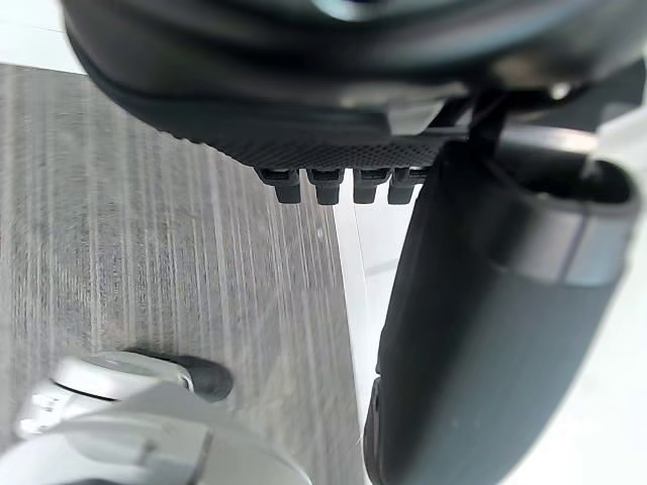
Comparing the surface at [153, 319] and the surface at [236, 120], the smaller distance from the camera belongs to the surface at [236, 120].
The range from the camera to the surface at [444, 466] is 0.07 m.
The distance from the surface at [569, 351] to the surface at [619, 429] is 0.38 m.
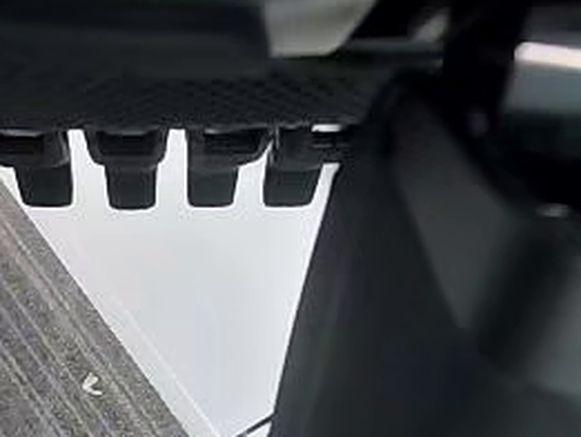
Comparing the surface at [524, 221] and the surface at [252, 152], the smaller distance from the camera belongs to the surface at [524, 221].
The range from the camera to the surface at [352, 5] is 0.06 m.
The distance from the surface at [181, 1] to the surface at [524, 221] is 0.03 m.
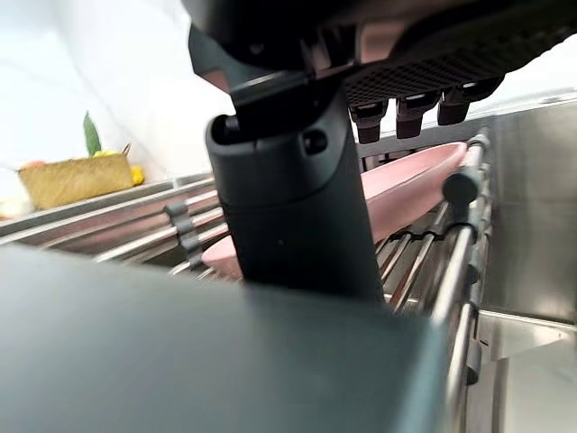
Comparing the surface at [345, 374] and the surface at [92, 144], the smaller distance from the camera belongs to the surface at [345, 374].
The range from the camera to the surface at [186, 317] is 0.05 m.
The distance from the surface at [20, 284] to the surface at [345, 374] is 0.08 m.
